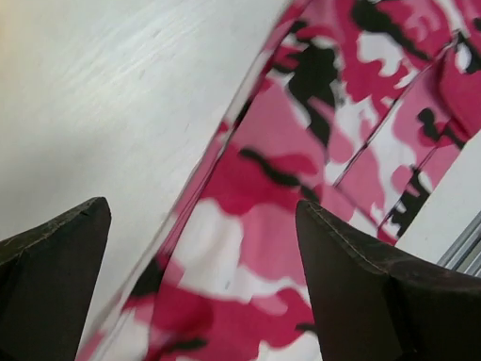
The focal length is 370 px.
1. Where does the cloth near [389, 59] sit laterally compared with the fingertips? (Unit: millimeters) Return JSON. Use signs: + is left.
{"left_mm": -173}
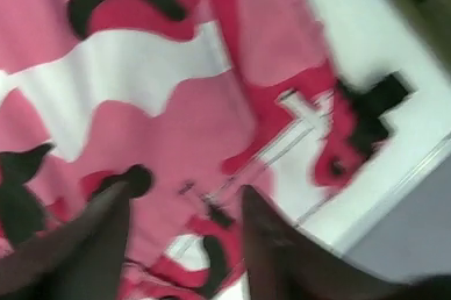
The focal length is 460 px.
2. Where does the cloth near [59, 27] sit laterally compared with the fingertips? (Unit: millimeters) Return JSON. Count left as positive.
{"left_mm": 64}
